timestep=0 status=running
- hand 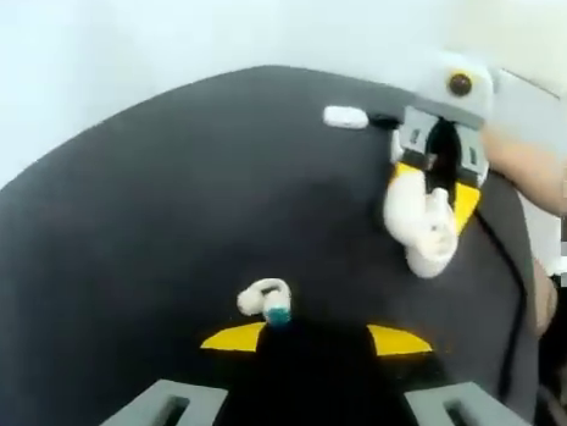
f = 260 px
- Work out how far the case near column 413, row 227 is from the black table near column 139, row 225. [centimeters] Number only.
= 19.3
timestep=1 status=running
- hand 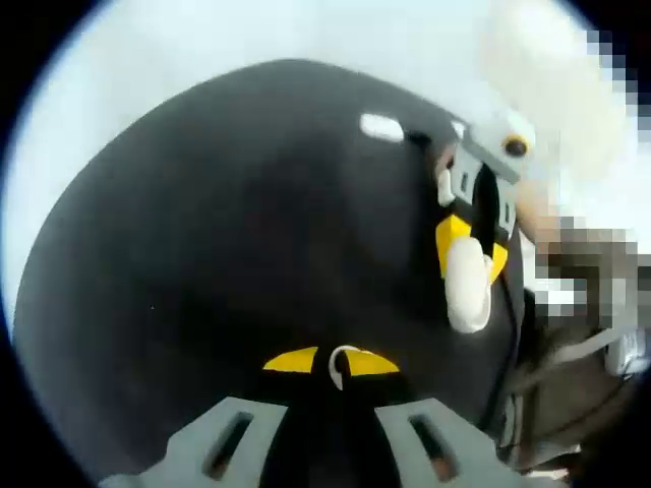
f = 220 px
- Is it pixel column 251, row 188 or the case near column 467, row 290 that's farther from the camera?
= pixel column 251, row 188
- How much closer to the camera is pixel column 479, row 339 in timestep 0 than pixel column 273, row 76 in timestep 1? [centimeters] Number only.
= 23.5
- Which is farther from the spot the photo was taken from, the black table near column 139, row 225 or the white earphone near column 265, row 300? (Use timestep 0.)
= black table
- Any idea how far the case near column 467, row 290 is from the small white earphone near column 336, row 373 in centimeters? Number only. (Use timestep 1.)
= 9.0
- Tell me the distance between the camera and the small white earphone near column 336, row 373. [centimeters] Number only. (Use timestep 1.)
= 10.4
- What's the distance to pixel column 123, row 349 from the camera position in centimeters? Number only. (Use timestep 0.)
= 10.8
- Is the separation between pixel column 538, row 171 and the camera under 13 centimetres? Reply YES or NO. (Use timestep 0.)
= NO
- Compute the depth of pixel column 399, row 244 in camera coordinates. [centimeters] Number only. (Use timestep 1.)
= 16.8
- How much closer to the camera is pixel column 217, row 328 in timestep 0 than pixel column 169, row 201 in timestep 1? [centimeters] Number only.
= 2.7
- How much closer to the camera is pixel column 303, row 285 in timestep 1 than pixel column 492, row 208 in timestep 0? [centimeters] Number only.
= 5.8
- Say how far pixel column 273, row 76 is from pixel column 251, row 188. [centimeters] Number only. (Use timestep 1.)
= 36.7
